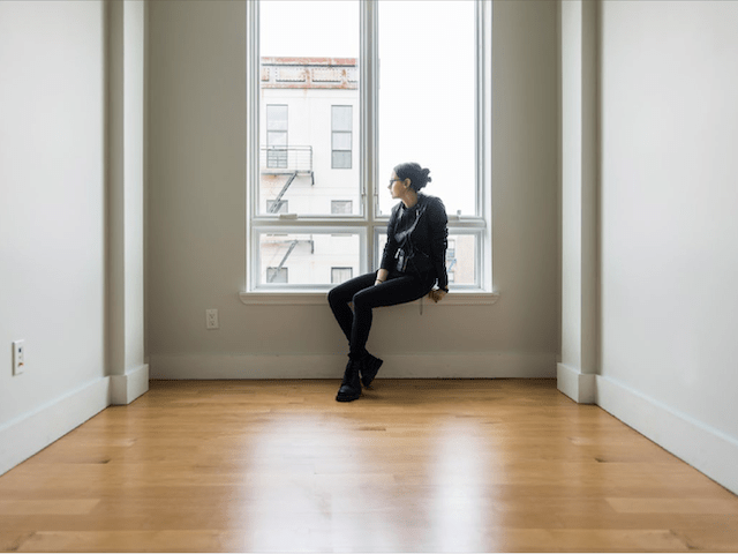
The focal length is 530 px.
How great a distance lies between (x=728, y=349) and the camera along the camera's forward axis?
6.02 feet

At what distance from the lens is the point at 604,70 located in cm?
280

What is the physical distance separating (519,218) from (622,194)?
0.88 meters

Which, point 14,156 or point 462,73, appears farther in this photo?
point 462,73

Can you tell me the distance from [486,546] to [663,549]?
451mm

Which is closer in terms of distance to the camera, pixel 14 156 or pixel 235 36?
pixel 14 156

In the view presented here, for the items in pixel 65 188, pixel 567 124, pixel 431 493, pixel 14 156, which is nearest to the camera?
pixel 431 493

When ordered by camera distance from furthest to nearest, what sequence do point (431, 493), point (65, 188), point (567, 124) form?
point (567, 124), point (65, 188), point (431, 493)

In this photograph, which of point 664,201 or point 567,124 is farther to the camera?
point 567,124

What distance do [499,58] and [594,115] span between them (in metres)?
0.86

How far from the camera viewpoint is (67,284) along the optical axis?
2412mm

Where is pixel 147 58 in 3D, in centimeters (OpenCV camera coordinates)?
(-139, -137, 333)

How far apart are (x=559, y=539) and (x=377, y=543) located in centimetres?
48

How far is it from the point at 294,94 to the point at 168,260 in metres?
1.37

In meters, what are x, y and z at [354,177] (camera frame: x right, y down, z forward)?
(-0.10, -0.67, 3.59)

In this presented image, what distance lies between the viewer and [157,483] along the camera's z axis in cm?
178

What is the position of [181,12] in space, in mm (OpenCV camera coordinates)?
(-1182, -1669, 3359)

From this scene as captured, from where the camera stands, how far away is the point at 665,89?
2.22 meters

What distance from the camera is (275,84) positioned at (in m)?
3.55

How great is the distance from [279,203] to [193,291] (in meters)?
0.80

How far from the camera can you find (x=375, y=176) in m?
3.57

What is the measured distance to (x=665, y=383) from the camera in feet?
7.35

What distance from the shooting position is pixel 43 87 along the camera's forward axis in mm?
2209
